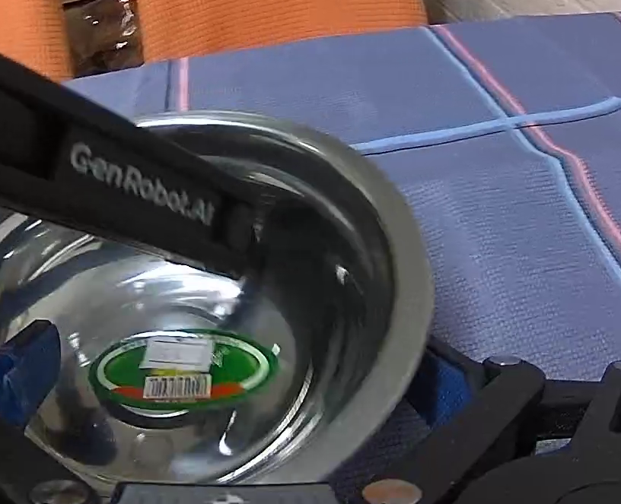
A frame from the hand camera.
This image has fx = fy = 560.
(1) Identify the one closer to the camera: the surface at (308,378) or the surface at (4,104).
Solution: The surface at (4,104)
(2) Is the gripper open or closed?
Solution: It is open.
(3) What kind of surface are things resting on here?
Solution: A bluish-purple cloth with stripes.
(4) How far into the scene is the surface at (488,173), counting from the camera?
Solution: 22.7 centimeters
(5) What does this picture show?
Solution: A shiny metal bowl with a green oval label inside sits between the jaws of a black gripper, with a black bar marked "GenRobot.AI" reaching over it and a bluish-purple striped cloth beneath.
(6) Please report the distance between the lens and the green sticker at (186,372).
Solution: 14.3 centimeters
